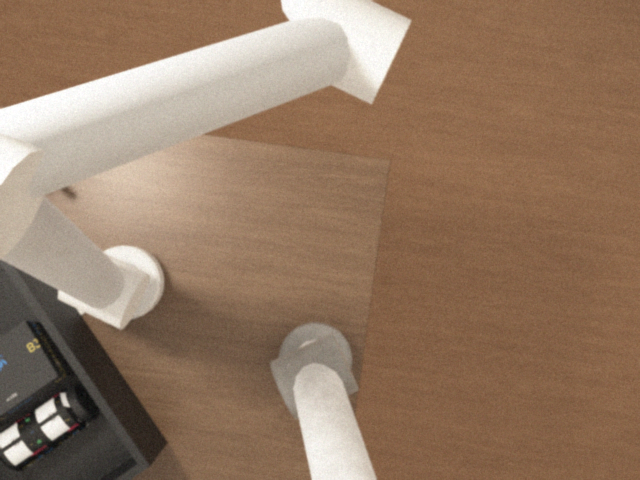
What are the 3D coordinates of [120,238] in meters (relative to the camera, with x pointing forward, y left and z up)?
(1.138, 0.288, 0.002)

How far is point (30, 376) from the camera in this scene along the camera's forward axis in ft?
3.47

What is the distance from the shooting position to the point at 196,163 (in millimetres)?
1138

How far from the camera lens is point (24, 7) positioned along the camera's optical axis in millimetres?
2085

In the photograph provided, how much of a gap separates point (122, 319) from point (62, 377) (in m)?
0.16

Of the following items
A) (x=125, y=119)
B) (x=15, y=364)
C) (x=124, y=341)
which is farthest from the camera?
(x=124, y=341)

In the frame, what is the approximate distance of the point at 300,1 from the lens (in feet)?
2.25

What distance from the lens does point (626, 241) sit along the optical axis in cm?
208.6

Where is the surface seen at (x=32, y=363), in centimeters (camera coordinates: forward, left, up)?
(105.9, 38.6, -16.6)

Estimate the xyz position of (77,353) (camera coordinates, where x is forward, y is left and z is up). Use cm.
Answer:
(103.1, 31.7, -14.8)

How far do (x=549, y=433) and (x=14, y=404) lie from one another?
1.48 m

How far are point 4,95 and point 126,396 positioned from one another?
1.29m

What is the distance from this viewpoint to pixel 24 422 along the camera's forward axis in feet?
3.55

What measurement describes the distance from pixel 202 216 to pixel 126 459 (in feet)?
1.20

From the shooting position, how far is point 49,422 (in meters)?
1.07

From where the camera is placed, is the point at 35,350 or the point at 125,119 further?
the point at 35,350

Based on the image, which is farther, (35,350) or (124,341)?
(124,341)

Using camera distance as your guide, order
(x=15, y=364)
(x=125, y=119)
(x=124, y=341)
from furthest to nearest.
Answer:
(x=124, y=341)
(x=15, y=364)
(x=125, y=119)

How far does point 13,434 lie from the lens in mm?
1077

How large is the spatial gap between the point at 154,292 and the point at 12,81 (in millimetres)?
1245

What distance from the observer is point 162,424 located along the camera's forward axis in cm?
113.9

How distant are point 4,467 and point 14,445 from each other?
0.286 ft

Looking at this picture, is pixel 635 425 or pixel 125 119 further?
pixel 635 425
